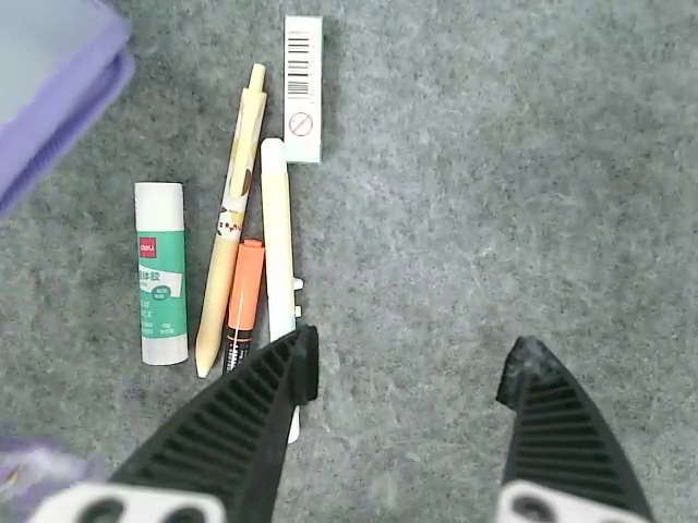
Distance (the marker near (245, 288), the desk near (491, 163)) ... 0.127 meters
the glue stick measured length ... 0.082 meters
